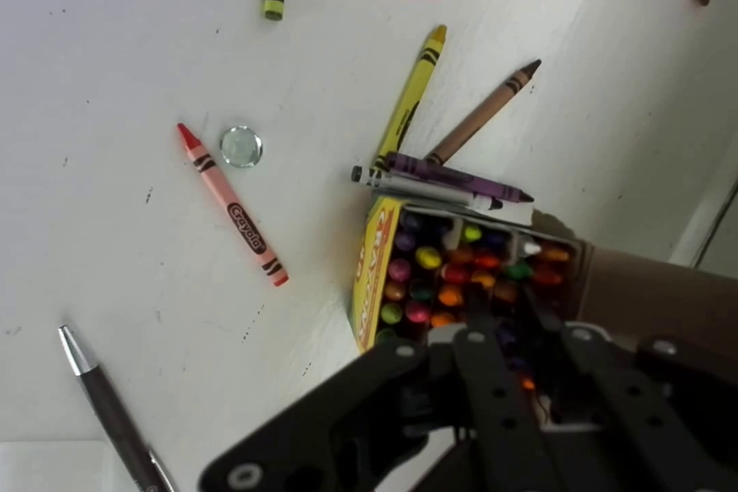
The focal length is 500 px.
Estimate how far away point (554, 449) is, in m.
0.09
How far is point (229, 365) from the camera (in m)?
0.27
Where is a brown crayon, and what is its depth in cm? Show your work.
Pixel: (499, 98)
Opposite edges: (432, 162), (538, 59)
Span in pixels = √((538 - 432)² + (162 - 59)²) = 148 px
Physical span ≈ 8.1 cm
Depth = focal length · physical span / span in pixels = 500 · 8.1 / 148 = 27.4 cm
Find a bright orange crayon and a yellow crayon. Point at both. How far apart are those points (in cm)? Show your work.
Bright orange crayon: at (201, 159), depth ≈ 24.0 cm
Yellow crayon: at (411, 96), depth ≈ 25.7 cm
Offset across the image ≈ 10.6 cm
Depth offset = 25.7 - 24.0 = 1.7 cm
Total distance = √(offset across the image² + depth offset²) = √(10.6² + 1.7²) = 10.7 cm
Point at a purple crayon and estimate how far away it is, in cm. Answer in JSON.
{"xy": [405, 165], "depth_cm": 25.4}
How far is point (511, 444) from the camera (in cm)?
8.2
